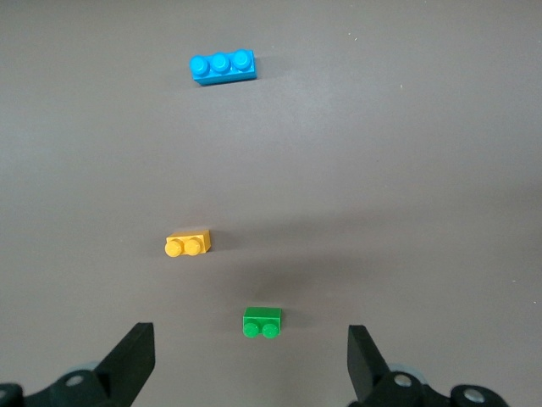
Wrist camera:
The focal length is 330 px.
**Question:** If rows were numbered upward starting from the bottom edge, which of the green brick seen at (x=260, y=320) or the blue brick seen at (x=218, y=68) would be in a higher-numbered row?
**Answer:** the blue brick

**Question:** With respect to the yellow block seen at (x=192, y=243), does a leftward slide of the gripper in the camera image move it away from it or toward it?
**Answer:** toward it

